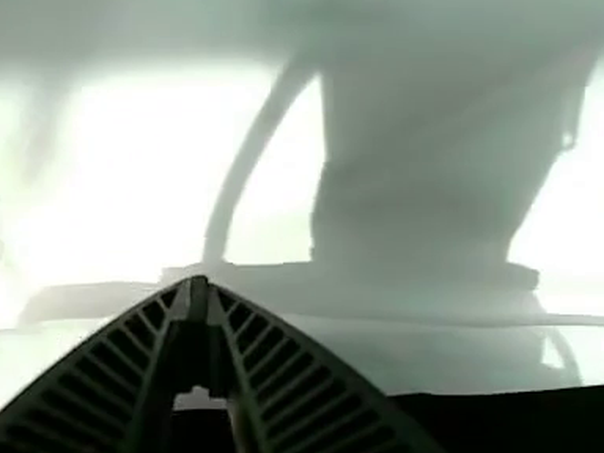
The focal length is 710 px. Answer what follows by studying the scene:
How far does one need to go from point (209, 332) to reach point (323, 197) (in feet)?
0.144

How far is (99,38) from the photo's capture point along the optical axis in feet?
0.447

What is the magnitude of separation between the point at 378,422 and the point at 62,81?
0.090 metres

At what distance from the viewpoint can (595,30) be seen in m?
0.129

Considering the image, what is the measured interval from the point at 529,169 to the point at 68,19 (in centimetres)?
9.6

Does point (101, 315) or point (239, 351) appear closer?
point (239, 351)

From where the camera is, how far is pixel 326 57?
0.425ft

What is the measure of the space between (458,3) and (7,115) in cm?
9.2

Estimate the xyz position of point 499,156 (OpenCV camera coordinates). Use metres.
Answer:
(0.040, -0.014, 0.146)

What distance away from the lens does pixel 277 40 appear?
12.7cm

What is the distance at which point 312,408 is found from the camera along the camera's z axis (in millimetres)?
110

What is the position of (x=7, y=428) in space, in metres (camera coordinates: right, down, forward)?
(-0.042, 0.029, 0.102)

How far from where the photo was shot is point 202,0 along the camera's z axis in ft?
0.410

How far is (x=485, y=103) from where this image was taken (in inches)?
5.40

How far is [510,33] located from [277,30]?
41mm

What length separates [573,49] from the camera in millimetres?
131

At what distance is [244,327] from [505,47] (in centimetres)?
6.9

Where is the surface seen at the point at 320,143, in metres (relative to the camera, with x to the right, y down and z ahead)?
(0.004, -0.018, 0.151)

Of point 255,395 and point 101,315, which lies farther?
point 101,315

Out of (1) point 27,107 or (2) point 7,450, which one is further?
(1) point 27,107

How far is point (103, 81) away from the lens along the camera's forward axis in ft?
0.465
